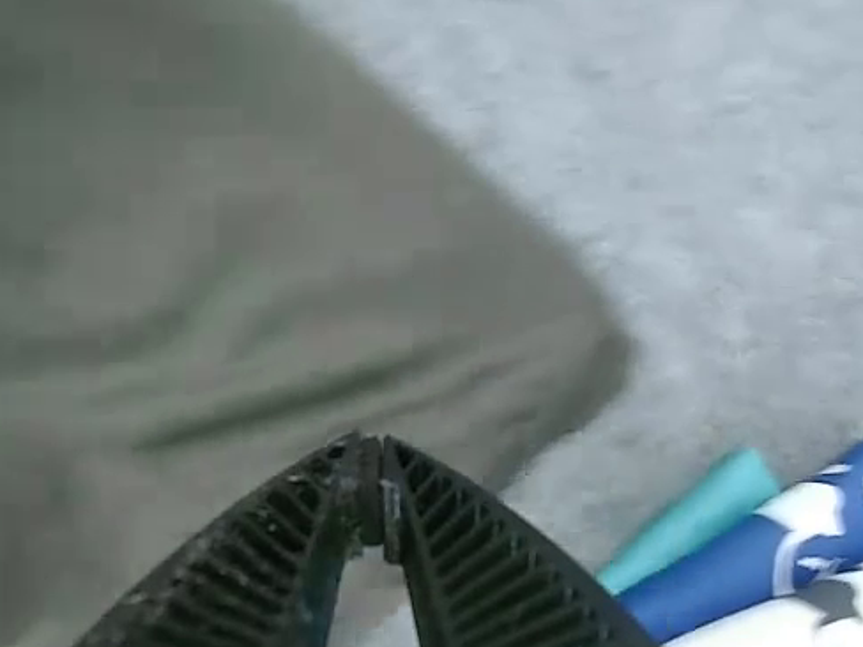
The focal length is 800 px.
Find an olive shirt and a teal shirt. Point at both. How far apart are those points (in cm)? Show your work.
Olive shirt: at (142, 239), depth ≈ 23.0 cm
Teal shirt: at (688, 531), depth ≈ 25.8 cm
Gap across the image ≈ 18.8 cm
Depth gap = 25.8 − 23.0 = 2.8 cm
Total distance = √(gap across the image² + depth gap²) = √(18.8² + 2.8²) = 19.0 cm
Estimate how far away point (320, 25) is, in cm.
22.5
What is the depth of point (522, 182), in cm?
24.1
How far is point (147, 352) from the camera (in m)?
0.234
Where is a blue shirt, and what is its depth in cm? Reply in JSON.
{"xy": [794, 541], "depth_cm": 24.8}
